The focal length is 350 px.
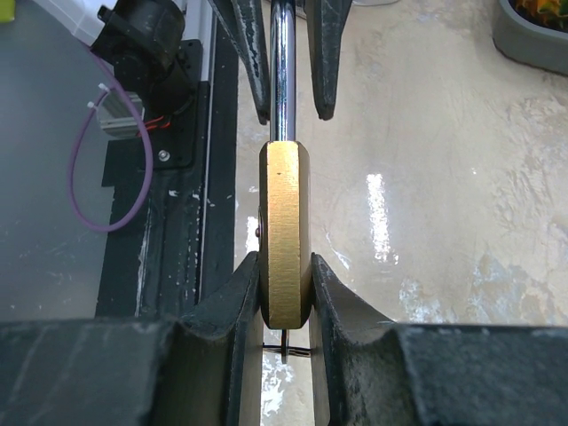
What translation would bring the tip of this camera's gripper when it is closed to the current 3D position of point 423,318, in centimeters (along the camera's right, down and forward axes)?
(13.2, 8.0, 19.2)

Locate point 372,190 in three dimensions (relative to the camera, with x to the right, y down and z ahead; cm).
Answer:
(9.1, -3.1, 39.1)

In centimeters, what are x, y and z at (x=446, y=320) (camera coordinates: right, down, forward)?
(15.2, 10.0, 33.8)

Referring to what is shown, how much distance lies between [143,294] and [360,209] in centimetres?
25.4

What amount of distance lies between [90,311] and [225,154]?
232 millimetres

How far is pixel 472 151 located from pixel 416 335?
1.373 feet

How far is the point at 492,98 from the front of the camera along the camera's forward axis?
41.3cm

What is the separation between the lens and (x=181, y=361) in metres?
0.032

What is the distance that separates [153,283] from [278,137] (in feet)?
1.031

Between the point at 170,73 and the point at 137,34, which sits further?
the point at 170,73

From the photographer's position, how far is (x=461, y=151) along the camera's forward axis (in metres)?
0.395

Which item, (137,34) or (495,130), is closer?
(137,34)

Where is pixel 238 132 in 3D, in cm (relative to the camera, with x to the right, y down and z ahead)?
(-6.6, -10.7, 43.8)

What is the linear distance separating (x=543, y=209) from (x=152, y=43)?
0.429m

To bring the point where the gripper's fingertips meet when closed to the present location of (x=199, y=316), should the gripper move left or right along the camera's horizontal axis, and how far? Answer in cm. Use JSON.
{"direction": "left", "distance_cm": 1.9}

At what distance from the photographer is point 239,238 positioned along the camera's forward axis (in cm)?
39.1

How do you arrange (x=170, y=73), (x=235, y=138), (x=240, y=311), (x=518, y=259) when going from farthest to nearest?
(x=235, y=138), (x=170, y=73), (x=518, y=259), (x=240, y=311)

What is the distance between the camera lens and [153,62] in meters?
0.343

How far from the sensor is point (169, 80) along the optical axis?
398 mm

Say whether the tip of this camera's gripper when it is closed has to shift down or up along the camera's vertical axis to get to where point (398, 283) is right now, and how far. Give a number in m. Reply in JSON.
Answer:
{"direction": "down", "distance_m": 0.048}

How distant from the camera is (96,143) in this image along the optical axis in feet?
1.473

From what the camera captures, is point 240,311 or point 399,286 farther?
point 399,286

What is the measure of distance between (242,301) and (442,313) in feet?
1.000

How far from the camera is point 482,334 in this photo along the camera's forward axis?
0.109 feet

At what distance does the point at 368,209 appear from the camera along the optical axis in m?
0.385

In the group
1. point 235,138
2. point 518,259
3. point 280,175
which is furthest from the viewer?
point 235,138

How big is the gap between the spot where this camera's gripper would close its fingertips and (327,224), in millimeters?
238
